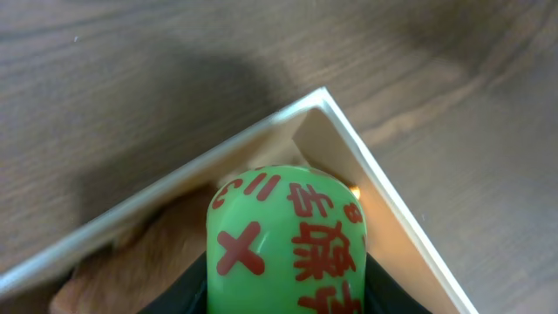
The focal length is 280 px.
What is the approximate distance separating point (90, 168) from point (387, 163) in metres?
0.239

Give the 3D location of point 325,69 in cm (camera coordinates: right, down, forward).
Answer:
(3.9, -7.8, 25.0)

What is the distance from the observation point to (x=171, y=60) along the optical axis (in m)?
0.235

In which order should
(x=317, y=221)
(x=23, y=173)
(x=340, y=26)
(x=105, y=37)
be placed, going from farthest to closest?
(x=340, y=26), (x=105, y=37), (x=23, y=173), (x=317, y=221)

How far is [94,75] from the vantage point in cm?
22.5

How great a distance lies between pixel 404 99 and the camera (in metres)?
0.255

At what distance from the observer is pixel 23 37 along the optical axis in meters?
0.223

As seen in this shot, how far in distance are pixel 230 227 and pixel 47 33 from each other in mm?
261

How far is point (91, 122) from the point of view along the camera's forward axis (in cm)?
21.9

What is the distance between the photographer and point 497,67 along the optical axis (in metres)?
0.272

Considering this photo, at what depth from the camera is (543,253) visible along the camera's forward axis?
9.76 inches

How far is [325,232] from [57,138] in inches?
9.25

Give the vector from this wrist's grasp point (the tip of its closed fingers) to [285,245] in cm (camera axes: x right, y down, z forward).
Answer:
(0.2, -1.3, -2.9)

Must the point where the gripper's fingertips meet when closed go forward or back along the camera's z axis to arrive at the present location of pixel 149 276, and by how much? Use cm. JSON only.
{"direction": "forward", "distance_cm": 4.7}

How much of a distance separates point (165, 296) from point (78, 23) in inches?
10.28

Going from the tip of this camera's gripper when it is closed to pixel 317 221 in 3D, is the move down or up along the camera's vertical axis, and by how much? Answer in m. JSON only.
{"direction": "up", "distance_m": 0.018}

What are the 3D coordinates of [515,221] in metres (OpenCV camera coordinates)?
(0.209, 0.057, 0.249)

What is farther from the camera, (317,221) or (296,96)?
(296,96)

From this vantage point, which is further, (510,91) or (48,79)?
(510,91)

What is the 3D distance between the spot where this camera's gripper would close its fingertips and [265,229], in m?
0.031

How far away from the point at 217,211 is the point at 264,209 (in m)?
0.015

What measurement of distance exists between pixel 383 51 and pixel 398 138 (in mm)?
82

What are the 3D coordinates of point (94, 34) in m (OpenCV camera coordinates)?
(-0.153, -0.101, 0.230)

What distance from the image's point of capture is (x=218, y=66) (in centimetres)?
23.9

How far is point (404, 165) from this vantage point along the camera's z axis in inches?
9.66

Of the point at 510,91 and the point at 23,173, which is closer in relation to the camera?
the point at 23,173

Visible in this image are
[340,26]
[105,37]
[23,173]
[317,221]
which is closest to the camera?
[317,221]
